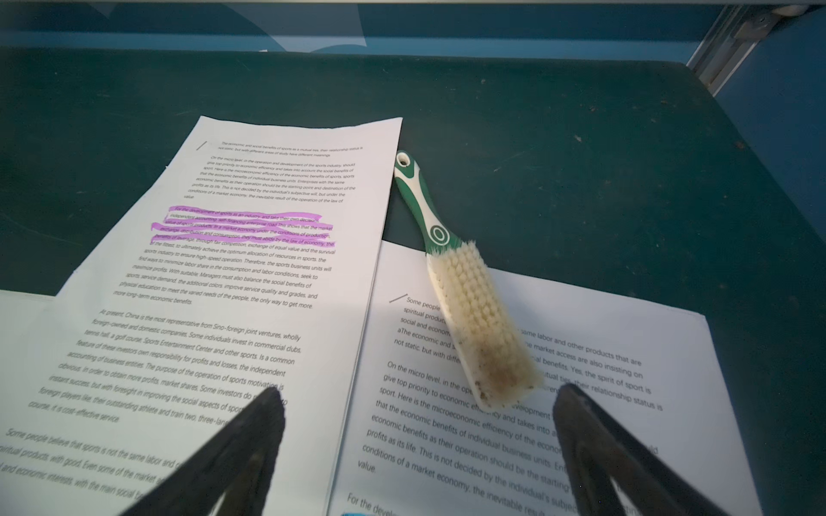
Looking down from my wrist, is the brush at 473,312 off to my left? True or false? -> False.
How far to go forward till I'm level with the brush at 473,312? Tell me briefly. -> The brush at 473,312: 2.5 inches.
